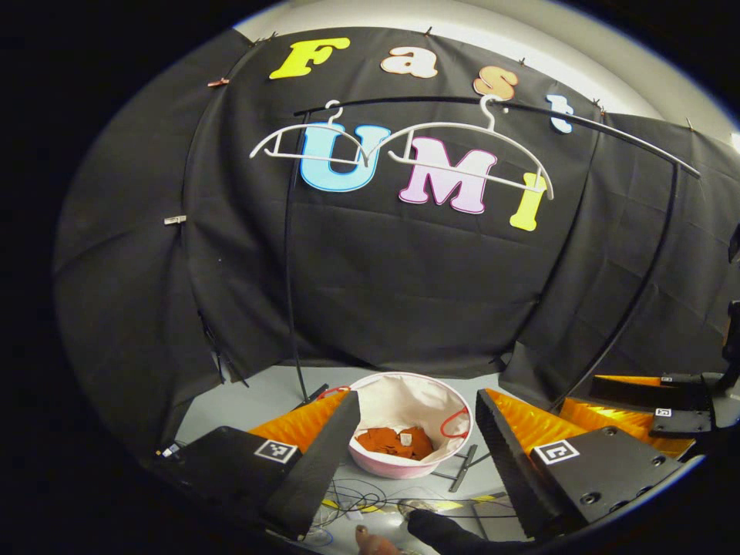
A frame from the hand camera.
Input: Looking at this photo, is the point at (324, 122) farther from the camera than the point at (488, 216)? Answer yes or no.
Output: no
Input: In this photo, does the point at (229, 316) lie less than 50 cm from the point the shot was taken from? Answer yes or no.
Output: no
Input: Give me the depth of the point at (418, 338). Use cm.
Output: The picture puts the point at (418, 338) at a depth of 125.6 cm.
